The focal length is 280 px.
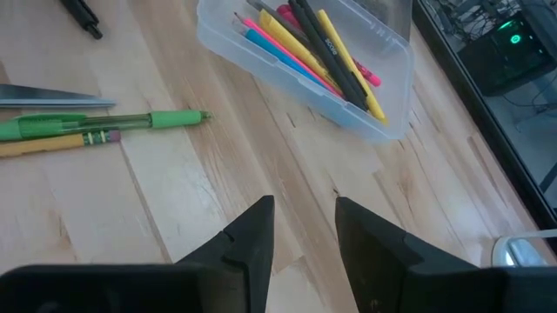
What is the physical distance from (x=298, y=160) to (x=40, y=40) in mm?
203

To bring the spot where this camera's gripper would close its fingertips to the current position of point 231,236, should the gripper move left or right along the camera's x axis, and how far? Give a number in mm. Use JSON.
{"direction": "left", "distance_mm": 23}

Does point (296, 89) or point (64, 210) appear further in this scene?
point (296, 89)

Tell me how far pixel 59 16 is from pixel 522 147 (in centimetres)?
302.5

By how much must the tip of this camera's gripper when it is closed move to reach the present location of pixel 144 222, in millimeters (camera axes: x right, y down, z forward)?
(-95, 22, 68)

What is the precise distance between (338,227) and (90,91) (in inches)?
7.37

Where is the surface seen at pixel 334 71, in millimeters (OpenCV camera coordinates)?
(54, -86, 279)

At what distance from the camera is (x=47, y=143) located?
0.539ft

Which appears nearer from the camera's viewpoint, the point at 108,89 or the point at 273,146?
the point at 108,89

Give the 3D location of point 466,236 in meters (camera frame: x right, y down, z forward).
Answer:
(0.211, 0.088, 0.316)

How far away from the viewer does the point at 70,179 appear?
167 mm

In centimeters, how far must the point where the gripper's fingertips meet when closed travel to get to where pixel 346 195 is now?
15.8

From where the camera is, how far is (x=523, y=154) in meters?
2.263

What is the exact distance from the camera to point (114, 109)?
0.192 m

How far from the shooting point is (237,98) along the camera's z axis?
240 millimetres

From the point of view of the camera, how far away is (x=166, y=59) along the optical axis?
0.224 metres

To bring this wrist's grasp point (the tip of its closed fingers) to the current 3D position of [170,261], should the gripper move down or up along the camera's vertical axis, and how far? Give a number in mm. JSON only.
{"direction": "down", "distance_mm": 46}

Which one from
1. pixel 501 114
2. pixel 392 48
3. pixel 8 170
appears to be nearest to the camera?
pixel 8 170

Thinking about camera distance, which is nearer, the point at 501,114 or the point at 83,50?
the point at 83,50

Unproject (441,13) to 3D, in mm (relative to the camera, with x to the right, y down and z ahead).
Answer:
(1453, -1302, 2509)

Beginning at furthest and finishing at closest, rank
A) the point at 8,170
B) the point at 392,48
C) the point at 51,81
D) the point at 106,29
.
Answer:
the point at 392,48
the point at 106,29
the point at 51,81
the point at 8,170

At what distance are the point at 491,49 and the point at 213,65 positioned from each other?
2.705m

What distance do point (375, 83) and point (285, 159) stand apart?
0.151 m

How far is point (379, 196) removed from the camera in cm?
27.7

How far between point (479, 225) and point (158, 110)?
14.58 inches

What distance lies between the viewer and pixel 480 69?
2267mm

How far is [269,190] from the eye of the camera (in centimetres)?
22.5
